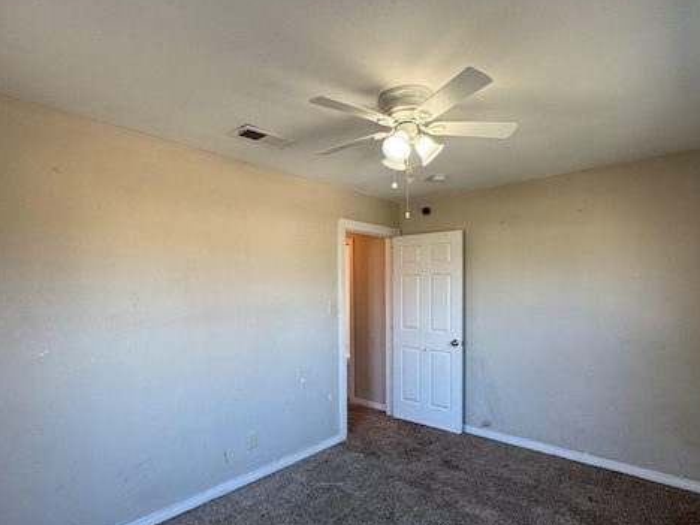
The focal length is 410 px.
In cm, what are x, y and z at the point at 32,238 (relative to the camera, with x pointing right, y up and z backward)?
(-164, 12, -217)

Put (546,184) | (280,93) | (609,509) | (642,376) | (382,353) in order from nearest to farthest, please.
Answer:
(280,93), (609,509), (642,376), (546,184), (382,353)

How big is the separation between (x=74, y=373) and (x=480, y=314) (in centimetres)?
331

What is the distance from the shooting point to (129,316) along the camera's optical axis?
2504 mm

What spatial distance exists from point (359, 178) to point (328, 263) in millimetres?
807

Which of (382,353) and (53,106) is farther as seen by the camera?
(382,353)

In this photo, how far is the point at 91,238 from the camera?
2.38 metres

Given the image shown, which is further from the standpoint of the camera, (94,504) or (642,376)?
(642,376)

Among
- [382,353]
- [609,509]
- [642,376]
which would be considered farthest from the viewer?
[382,353]

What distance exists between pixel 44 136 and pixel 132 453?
1.86 m

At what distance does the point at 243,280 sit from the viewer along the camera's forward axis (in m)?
3.13

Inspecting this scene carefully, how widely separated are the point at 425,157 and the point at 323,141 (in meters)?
0.87

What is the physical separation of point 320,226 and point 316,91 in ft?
5.77

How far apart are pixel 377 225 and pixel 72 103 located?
2.80 metres

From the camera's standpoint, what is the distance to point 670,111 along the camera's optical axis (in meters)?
2.32

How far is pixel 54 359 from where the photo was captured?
2194mm

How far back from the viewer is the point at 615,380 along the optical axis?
10.4 ft

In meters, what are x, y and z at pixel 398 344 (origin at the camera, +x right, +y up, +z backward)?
(0.54, -0.92, -4.49)

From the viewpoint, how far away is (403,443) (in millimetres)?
3732

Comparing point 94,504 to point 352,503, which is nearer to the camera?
point 94,504

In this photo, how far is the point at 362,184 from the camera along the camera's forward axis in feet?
12.8

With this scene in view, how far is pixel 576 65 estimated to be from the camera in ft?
6.06

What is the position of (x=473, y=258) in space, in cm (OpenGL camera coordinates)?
(123, 3, -409)
